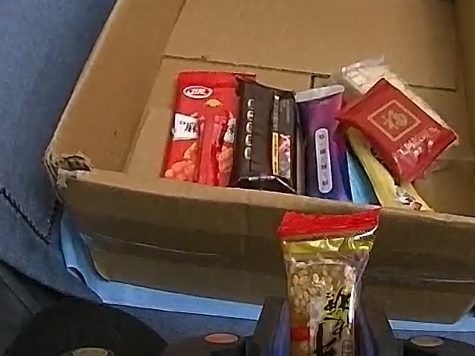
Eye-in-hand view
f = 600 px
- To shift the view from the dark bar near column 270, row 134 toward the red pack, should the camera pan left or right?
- Left.
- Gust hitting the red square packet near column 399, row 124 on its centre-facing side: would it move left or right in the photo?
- Right.
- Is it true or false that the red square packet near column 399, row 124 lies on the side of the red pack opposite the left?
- True.
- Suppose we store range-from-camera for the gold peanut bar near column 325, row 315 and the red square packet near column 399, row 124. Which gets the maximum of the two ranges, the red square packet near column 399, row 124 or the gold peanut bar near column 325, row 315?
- The red square packet.
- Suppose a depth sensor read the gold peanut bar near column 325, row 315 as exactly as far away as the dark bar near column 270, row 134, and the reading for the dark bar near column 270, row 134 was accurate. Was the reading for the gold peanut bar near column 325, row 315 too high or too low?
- Too high.
